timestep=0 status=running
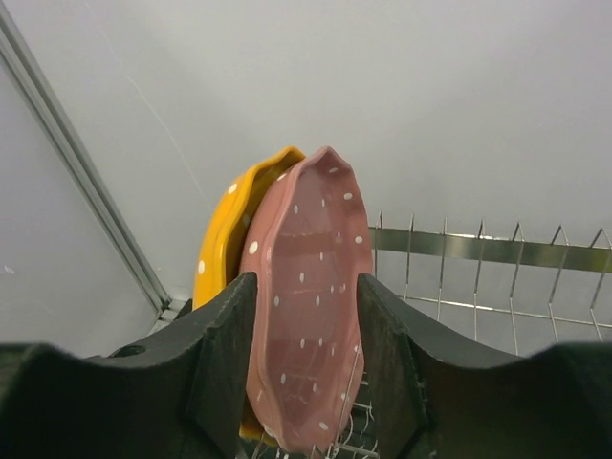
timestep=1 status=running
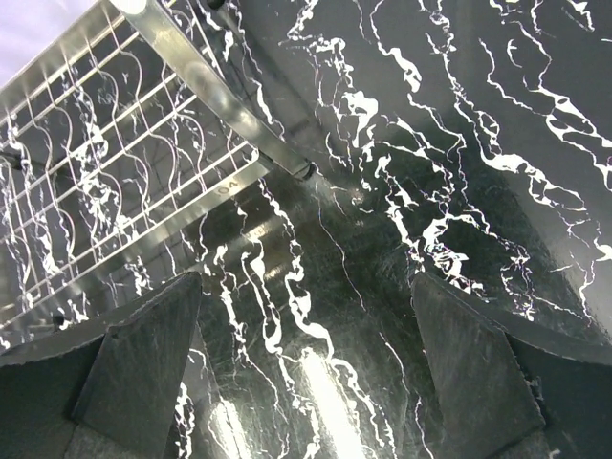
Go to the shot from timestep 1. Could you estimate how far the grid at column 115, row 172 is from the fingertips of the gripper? approx. 41.7 cm
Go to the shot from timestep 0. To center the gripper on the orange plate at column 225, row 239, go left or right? left
